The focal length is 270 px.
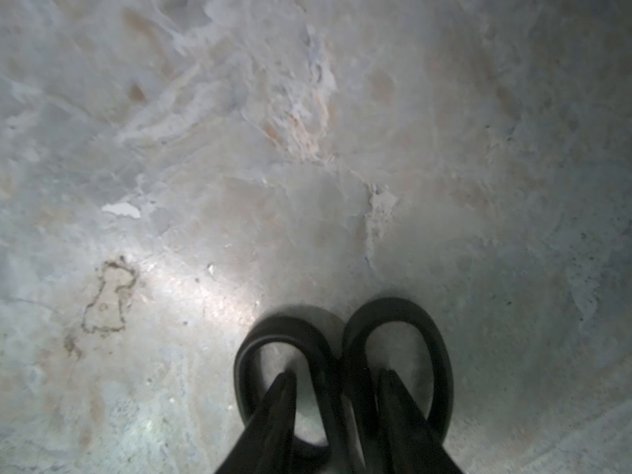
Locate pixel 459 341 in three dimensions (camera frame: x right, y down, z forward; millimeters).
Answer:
(52, 35, 94)

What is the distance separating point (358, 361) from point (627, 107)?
11.5 cm

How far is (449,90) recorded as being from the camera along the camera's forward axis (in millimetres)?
79

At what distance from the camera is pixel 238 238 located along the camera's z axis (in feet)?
0.294

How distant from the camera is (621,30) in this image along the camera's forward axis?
0.243 ft

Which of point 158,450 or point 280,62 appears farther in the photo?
point 158,450

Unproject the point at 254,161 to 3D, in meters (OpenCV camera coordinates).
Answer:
(-0.019, -0.022, 0.085)

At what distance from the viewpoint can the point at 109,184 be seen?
86mm

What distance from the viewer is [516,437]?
104mm

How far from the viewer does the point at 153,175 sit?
0.282ft

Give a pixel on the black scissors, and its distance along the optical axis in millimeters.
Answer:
(393,307), 87 millimeters

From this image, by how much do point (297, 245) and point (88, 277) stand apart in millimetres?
69

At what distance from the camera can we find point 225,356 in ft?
0.322

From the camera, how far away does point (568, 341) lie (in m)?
0.095

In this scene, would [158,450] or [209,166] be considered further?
[158,450]

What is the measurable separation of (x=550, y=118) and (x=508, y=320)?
0.213 feet

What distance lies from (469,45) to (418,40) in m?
0.015
